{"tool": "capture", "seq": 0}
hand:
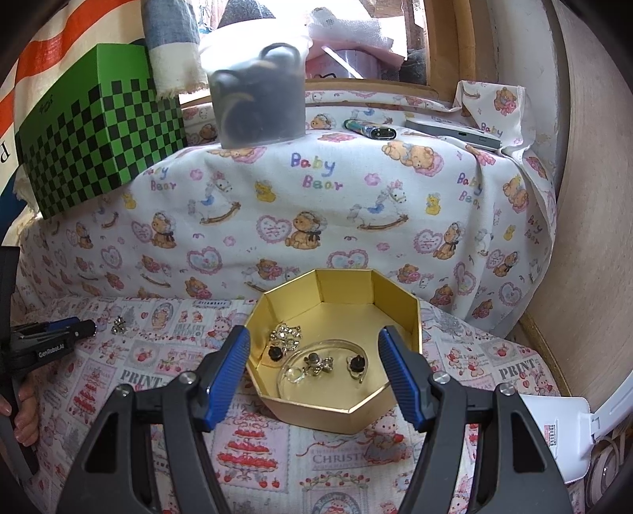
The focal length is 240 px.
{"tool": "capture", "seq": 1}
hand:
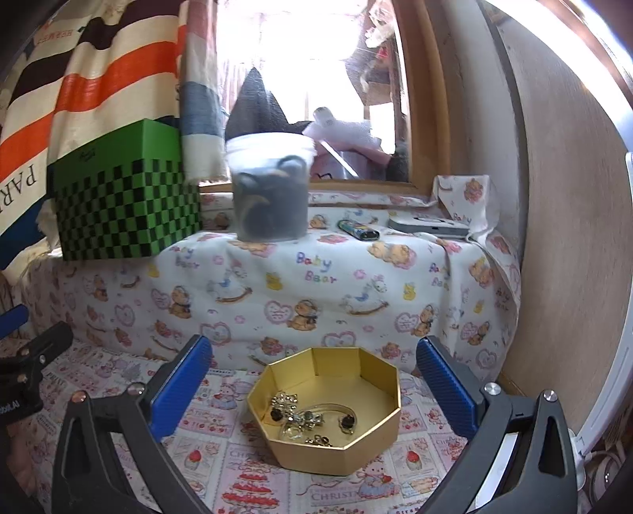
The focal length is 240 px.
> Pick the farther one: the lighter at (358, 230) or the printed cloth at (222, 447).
The lighter.
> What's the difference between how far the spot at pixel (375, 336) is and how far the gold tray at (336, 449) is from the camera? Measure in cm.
About 12.9cm.
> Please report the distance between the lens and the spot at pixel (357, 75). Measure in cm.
About 105.6cm.
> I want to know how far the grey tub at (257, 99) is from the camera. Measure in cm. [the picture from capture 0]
About 14.3cm.
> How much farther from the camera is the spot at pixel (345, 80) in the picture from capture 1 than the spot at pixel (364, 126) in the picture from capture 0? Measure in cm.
87.0cm.
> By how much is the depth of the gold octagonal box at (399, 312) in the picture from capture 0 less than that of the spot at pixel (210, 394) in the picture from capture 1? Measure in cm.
2.9cm.
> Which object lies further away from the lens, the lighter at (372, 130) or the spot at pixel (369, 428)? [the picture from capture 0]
The lighter at (372, 130).
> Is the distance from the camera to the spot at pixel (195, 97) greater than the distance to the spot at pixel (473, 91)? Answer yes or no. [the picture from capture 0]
Yes.
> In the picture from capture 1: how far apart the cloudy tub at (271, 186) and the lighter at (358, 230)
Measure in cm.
About 9.5cm.
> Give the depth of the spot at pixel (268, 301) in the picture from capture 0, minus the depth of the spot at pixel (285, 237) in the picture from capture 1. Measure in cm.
-4.0cm.
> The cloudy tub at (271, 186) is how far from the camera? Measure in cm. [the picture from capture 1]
About 21.1cm.
